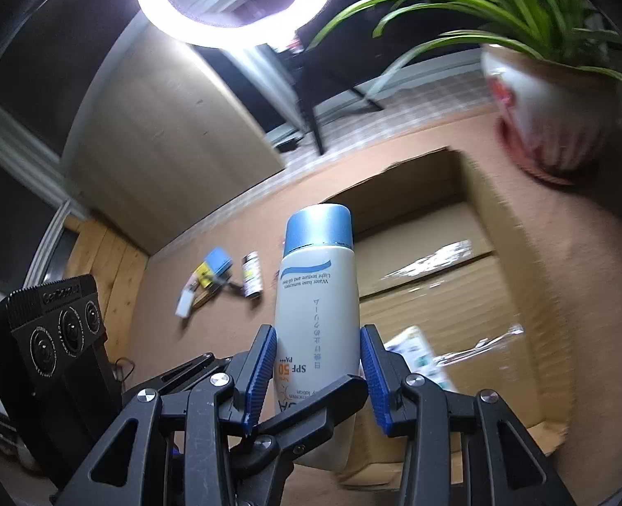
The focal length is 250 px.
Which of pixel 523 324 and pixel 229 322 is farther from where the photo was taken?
pixel 229 322

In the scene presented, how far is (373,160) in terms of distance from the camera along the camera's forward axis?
1.127ft

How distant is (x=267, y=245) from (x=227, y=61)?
15.34 inches

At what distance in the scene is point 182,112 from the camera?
381mm

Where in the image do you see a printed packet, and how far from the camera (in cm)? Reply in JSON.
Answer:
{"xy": [418, 351], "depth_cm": 16.8}

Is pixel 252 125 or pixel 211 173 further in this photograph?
pixel 211 173

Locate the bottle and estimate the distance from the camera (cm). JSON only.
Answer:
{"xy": [317, 293], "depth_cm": 11.3}

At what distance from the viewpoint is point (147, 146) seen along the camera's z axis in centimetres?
43.1

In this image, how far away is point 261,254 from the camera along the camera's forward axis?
1.248 ft

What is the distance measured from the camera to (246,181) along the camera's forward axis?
496mm

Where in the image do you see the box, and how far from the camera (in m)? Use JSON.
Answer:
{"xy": [501, 211], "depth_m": 0.160}

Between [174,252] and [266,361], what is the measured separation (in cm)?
60.6

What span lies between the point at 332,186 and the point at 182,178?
13.70 inches

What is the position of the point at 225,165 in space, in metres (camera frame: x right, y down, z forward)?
(-0.171, -0.177, 0.468)

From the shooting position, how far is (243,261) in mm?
376

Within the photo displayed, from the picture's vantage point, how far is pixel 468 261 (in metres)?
0.20

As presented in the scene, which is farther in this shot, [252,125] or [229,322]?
[252,125]

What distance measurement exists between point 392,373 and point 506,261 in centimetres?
17.2

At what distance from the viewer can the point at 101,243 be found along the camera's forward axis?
615 millimetres

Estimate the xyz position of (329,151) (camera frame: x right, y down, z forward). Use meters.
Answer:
(0.032, -0.177, 0.419)
